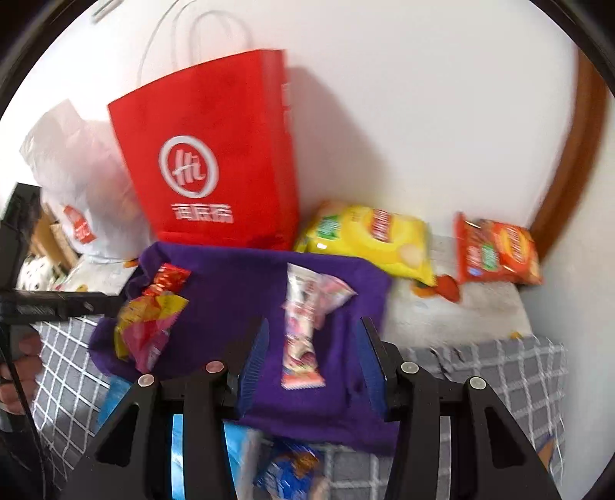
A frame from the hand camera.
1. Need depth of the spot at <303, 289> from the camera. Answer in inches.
9.4 inches
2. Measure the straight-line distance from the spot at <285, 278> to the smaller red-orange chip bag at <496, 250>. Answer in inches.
12.9 inches
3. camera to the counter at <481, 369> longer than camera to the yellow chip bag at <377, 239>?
nope
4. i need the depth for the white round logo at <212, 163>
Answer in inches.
8.9 inches
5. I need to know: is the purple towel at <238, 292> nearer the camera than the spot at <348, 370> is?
nope
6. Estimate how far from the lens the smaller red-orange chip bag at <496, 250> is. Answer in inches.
11.5 inches
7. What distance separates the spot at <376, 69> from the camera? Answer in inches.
8.4 inches
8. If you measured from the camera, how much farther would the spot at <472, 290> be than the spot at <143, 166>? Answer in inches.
2.5 inches
